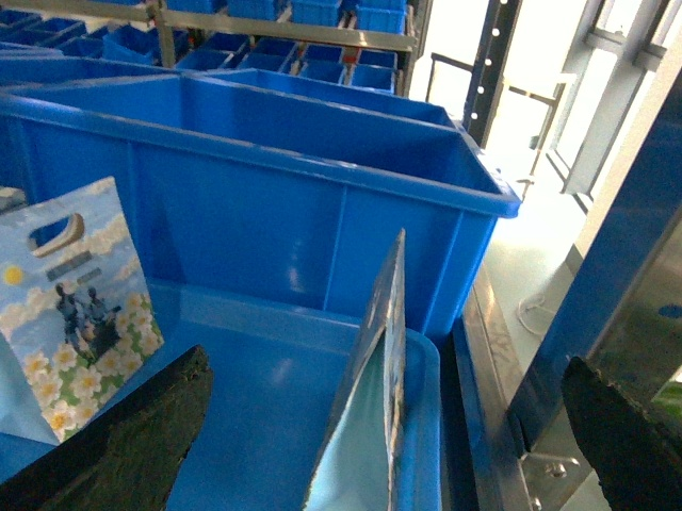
Q1. Estimate the distance that separates the spot at pixel (373, 481) and the spot at pixel (295, 329). Give it in millimeters.
A1. 193 millimeters

Q2. Who's closer to the camera, the spot at pixel (164, 388) or the spot at pixel (86, 362)?
A2. the spot at pixel (164, 388)

Q3. Tell me if the spot at pixel (103, 331) is farther away than the spot at pixel (36, 196).
A3. no

Q4. Is the distance from the camera to the spot at pixel (373, 481) smaller than the distance from the camera to the spot at pixel (534, 455)?
A4. yes

Q5. depth of the spot at pixel (295, 329)
Give it in millimeters.
A5. 410 millimeters

Q6. Compute the norm of the vector from the spot at pixel (534, 455) to the spot at pixel (103, 331). Give it in millimeters.
A6. 320 millimeters

